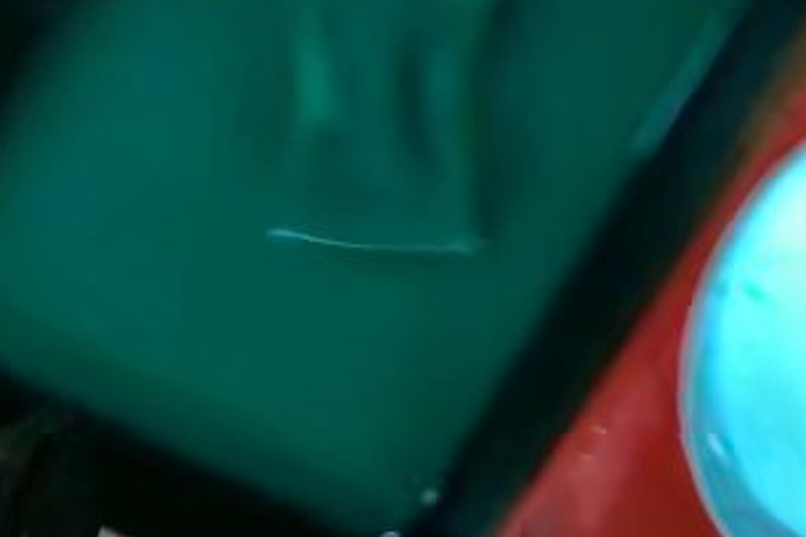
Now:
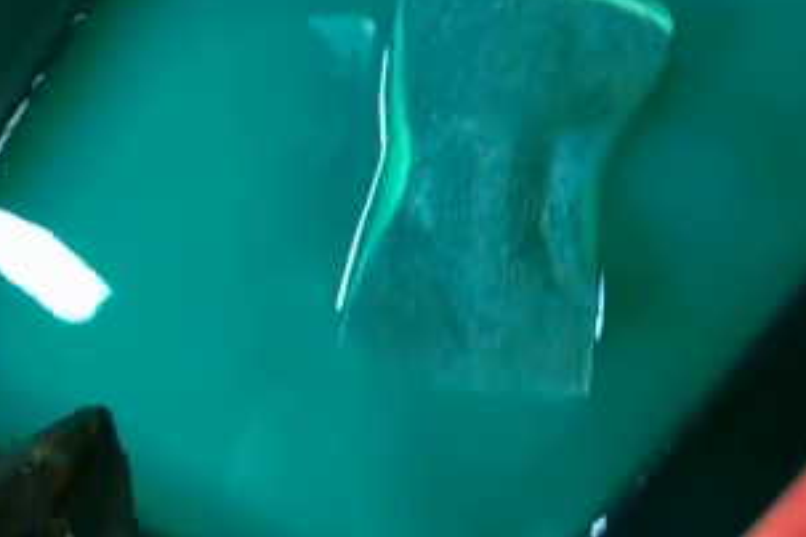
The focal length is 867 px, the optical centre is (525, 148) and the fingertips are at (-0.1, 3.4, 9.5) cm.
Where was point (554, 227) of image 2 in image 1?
[431, 118]
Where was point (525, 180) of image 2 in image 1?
[405, 84]
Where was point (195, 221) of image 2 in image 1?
[155, 153]
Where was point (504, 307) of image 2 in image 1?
[403, 185]
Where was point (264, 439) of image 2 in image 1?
[225, 339]
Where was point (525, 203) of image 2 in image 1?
[407, 102]
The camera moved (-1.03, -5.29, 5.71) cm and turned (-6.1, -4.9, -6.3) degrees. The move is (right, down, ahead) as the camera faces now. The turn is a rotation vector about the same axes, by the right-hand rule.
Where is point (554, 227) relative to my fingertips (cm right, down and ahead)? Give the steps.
In image 1: (431, 118)
Lens distortion: small
With the camera's turn undone = (431, 118) rotated by (6.1, 4.9, 6.3) degrees = (514, 19)
Disparity in y = 19 - 227 = -208 px
Pixels from centre = 19 - 148 = -129 px
Depth = (focal length × move down - pixels from centre × move ahead) / disparity = (867 × (-5.29) - (-129) × 5.71) / (-208) = (-4586.43 - (-736.59)) / (-208) = -3849.84 / (-208) = 18.5 cm
Right of the camera = (x - centre x) × depth / focal length = (554 - 525) × 18.5 / 867 = 0.6 cm
Down from the camera = (y - centre y) × depth / focal length = (227 - 148) × 18.5 / 867 = 1.7 cm
Offset = (right, down, depth) - fingertips = (0.6, 1.7, 18.5) - (-0.1, 3.4, 9.5) = (0.7, -1.7, 9.0) cm
Would closing now pinch that exact spot? no
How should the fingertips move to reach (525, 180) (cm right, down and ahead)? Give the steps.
In image 1: (405, 84)
Lens distortion: small
With the camera's turn undone = (405, 84) rotated by (6.1, 4.9, 6.3) degrees = (491, -18)
Disparity in y = -18 - 180 = -198 px
Pixels from centre = -18 - 148 = -166 px
Depth = (focal length × move down - pixels from centre × move ahead) / disparity = (867 × (-5.29) - (-166) × 5.71) / (-198) = (-4586.43 - (-947.86)) / (-198) = -3638.57 / (-198) = 18.4 cm
Right of the camera = (x - centre x) × depth / focal length = (525 - 525) × 18.4 / 867 = 0.0 cm
Down from the camera = (y - centre y) × depth / focal length = (180 - 148) × 18.4 / 867 = 0.7 cm
Offset = (right, down, depth) - fingertips = (0.0, 0.7, 18.4) - (-0.1, 3.4, 9.5) = (0.1, -2.7, 8.9) cm
Would closing now pinch that exact spot? no
